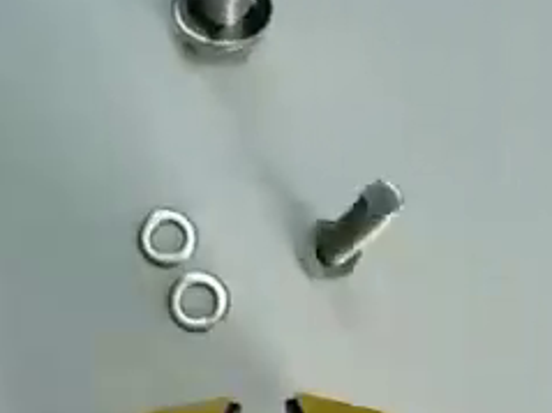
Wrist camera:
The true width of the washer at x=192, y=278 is 2 cm.
